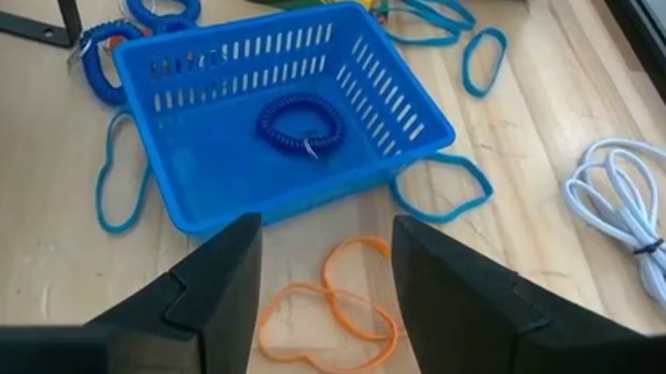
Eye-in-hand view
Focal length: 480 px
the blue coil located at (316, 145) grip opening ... 5.6 centimetres
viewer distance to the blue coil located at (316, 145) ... 29.4 centimetres
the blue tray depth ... 28.4 centimetres
